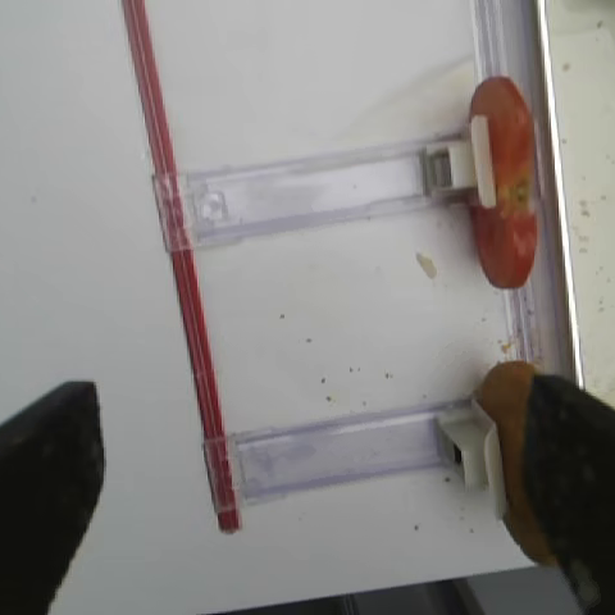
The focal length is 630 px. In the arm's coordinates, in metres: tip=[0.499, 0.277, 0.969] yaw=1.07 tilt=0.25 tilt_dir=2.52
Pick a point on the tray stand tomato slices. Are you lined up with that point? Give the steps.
Tray stand tomato slices: at (504, 194)
Going straight down, the gripper lands at: (296, 282)
Gap right in the image ≈ 0.087 m
Gap up in the image ≈ 0.044 m
Image right, in the arm's axes = (cos(yaw), sin(yaw)) = (cos(1.07), sin(1.07)) = (0.480, 0.877)
Image up, in the arm's axes = (-sin(yaw), cos(yaw)) = (-0.877, 0.480)
Move = gap right × image right + gap up × image up = 0.087 × (0.480, 0.877) + 0.044 × (-0.877, 0.480) = (0.003, 0.097) m
New position = tip + move = (0.499, 0.277) + (0.003, 0.097) = (0.502, 0.374) m
Length of the move = √(0.003² + 0.097²) = 0.097 m
Lined up (within 0.02 m)? 0.097 ≥ 0.02, so no
